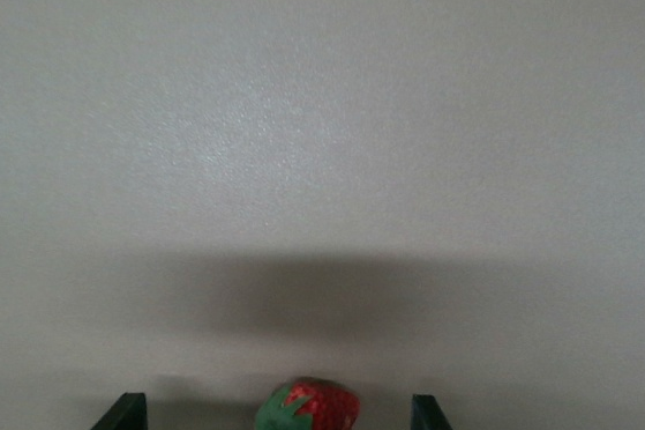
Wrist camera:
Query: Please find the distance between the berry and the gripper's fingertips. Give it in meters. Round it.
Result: about 0.02m
